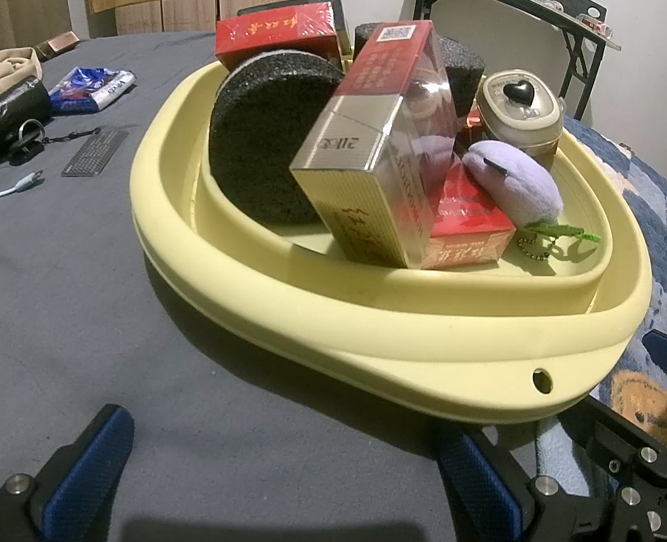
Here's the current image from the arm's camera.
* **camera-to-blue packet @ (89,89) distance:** 21.6 centimetres
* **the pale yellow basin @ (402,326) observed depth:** 8.5 centimetres
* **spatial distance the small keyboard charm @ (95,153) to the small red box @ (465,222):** 21.6 centimetres
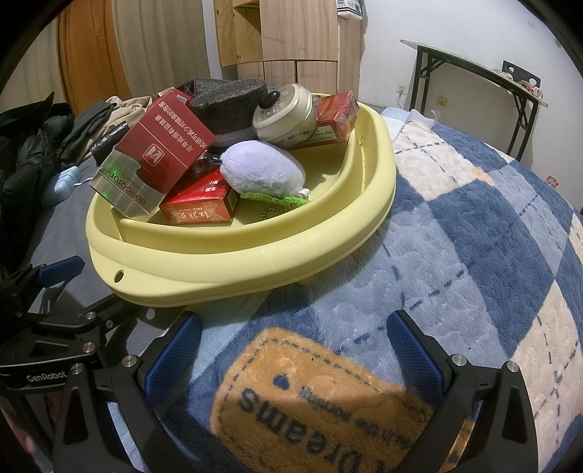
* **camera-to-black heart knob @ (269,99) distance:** 12.9 centimetres
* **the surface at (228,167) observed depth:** 12.9 centimetres
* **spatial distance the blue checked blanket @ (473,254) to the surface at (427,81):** 200.2 centimetres
